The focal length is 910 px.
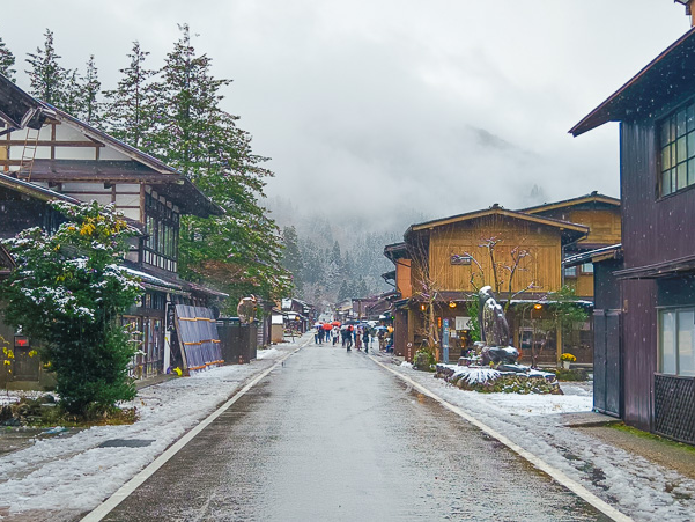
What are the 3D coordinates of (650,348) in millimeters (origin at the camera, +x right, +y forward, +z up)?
(4897, 14737, -1421)

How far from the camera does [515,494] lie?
883 cm

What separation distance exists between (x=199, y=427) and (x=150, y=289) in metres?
14.1

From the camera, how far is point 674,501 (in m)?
8.55

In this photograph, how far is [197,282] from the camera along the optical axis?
1733 inches

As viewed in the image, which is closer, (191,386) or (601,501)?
(601,501)

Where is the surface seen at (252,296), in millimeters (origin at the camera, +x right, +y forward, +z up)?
(-4667, 44493, -1763)

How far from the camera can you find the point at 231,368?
37.0 metres

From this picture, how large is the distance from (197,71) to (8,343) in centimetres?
2822

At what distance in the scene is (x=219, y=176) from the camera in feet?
145

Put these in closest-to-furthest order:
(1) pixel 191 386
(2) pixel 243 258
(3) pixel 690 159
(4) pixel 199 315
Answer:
(3) pixel 690 159
(1) pixel 191 386
(4) pixel 199 315
(2) pixel 243 258

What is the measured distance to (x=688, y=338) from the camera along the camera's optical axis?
13237mm

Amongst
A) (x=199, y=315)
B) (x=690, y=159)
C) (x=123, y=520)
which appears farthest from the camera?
(x=199, y=315)

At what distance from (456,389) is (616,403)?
28.0 feet

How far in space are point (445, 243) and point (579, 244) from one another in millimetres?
8104

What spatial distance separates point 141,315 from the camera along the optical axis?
28.6m

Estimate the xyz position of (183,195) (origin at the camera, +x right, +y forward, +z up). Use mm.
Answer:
(-6220, 34217, 2495)

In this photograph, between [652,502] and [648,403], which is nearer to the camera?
[652,502]

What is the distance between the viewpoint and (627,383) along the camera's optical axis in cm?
1578

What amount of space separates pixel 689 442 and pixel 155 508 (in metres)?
8.11

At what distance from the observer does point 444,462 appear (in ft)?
36.3

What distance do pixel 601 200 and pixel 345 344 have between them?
32.6 m
